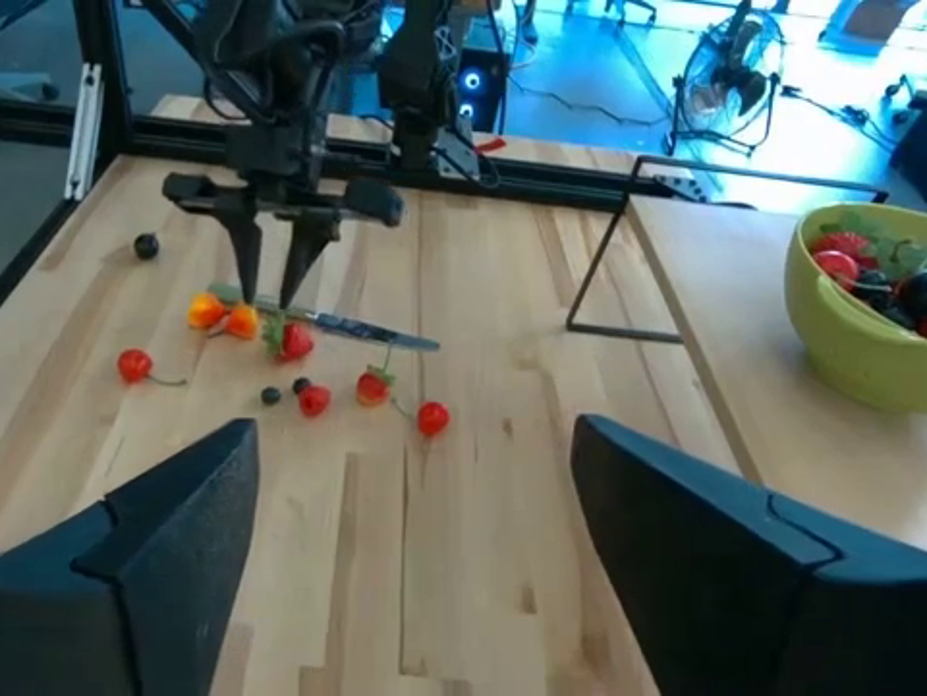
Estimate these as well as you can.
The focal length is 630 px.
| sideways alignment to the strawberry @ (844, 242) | Right 26.5 cm. |
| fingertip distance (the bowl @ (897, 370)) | 30.9 cm. |
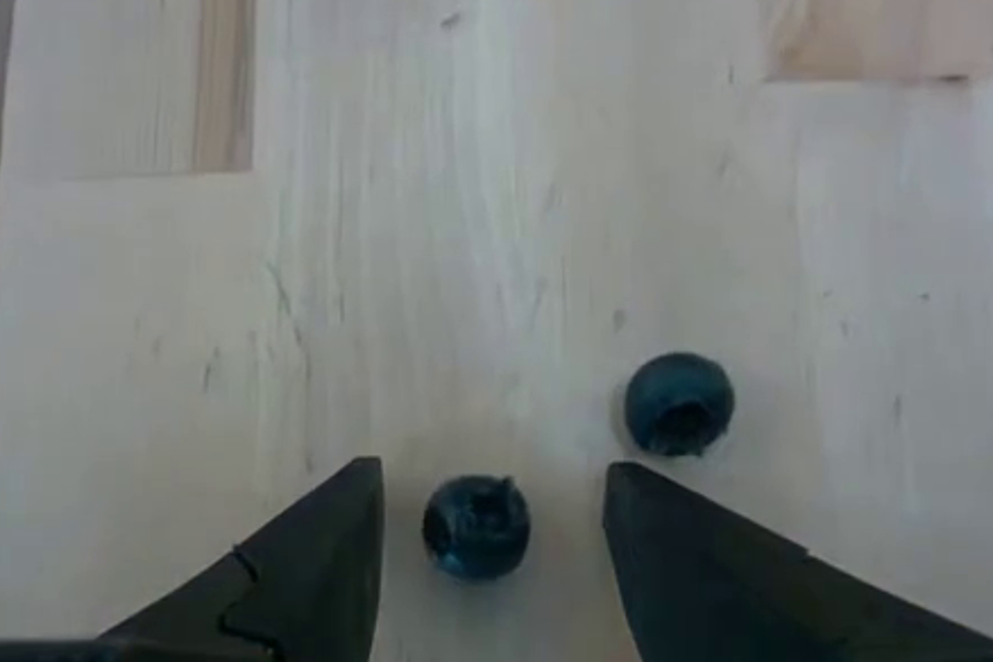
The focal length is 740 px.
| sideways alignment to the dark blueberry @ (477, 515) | Left 0.4 cm. |
